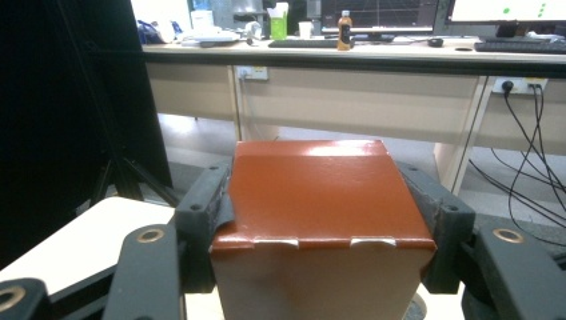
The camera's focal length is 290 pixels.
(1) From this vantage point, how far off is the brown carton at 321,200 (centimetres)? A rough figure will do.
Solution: 8
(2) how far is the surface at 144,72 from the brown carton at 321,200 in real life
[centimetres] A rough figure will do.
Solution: 125
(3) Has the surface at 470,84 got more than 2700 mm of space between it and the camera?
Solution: no
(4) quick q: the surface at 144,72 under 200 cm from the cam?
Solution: yes
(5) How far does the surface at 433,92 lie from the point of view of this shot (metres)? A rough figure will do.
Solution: 1.30
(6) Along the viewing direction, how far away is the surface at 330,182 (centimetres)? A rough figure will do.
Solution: 8
